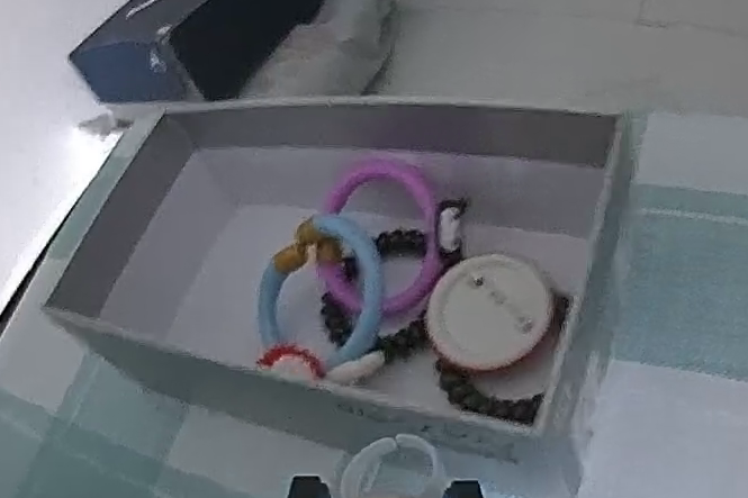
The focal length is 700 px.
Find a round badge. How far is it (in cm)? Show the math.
Position in the image: (492, 305)
Endpoints: (431, 341), (547, 283)
Size in the image = √((547 - 431)² + (341 - 283)²) = 130 px
Physical size ≈ 4.1 cm
Distance = focal length × physical size / size in the image = 700 × 4.1 / 130 = 22.1 cm
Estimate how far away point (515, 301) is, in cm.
21.5
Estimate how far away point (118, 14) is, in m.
0.956
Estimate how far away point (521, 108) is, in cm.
19.0
